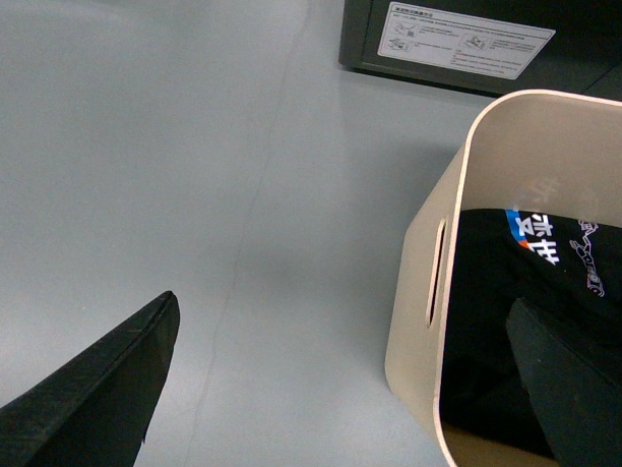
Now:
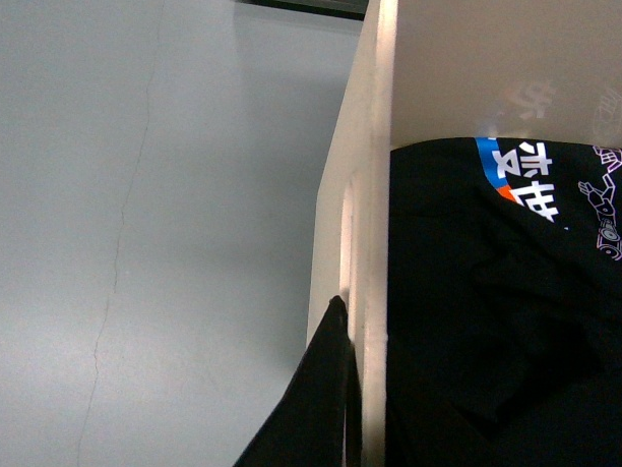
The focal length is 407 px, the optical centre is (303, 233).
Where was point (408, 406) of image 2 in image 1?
on the gripper
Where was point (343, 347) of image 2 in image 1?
on the gripper
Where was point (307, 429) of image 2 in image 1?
on the gripper
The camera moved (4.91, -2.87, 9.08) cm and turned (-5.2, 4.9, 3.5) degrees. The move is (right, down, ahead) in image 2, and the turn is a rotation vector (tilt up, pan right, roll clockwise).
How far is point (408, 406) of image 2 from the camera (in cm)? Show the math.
In image 1: it moves with the camera, so can't triangulate
Depth by eye ≈ 6.5 cm
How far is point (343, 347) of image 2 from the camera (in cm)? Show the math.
In image 1: it moves with the camera, so can't triangulate
Depth by eye ≈ 7.8 cm
